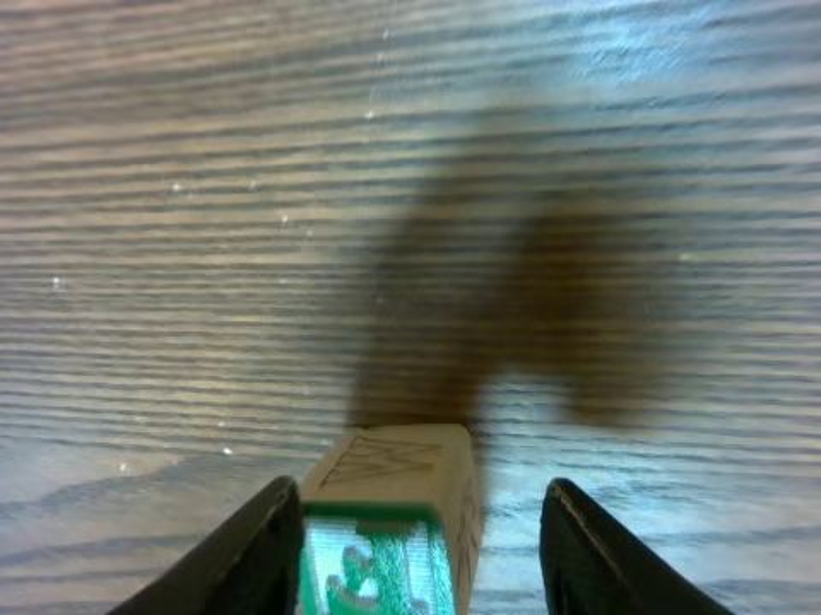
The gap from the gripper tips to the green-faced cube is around 0.2 inches.
